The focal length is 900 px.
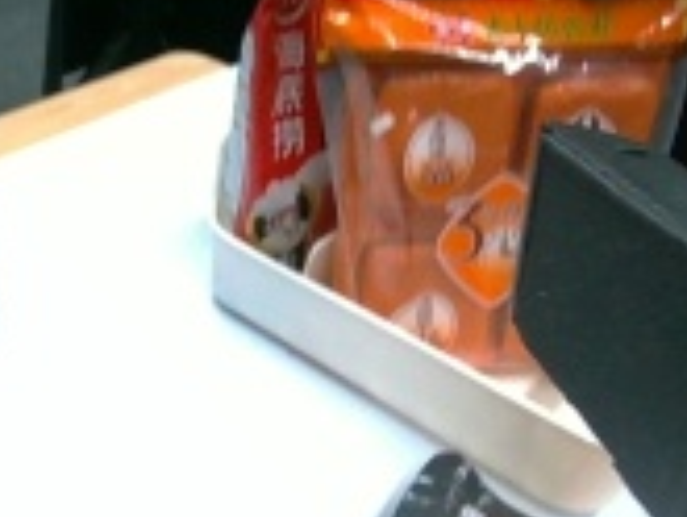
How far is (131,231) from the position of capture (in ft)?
1.674

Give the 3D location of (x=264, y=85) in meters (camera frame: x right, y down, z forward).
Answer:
(-0.036, -0.076, 0.396)

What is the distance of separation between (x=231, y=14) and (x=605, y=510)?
127.6cm

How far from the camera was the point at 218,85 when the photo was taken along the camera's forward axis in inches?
27.91

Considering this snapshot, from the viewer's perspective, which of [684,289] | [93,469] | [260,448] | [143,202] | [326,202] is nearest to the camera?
[684,289]

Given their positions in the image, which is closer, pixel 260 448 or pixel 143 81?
pixel 260 448

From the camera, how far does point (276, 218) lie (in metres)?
0.432

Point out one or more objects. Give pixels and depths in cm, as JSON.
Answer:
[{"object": "tray", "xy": [401, 373], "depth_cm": 40.7}, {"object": "red bag", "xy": [276, 81], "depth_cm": 39.9}, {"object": "orange bag", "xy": [505, 39], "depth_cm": 39.3}]

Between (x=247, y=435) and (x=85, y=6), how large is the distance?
1.375m

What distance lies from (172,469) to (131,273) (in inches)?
5.45

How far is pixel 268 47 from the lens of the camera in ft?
1.273

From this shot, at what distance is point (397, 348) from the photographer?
15.74 inches

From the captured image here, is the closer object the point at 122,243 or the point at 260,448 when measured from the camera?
the point at 260,448

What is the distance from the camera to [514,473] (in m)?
0.396

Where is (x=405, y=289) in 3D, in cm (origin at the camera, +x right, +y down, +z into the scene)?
(2.6, 1.4, 41.6)

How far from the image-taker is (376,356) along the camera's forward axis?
0.410 metres

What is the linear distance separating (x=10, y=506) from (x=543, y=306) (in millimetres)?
289

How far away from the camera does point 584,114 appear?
1.361 feet
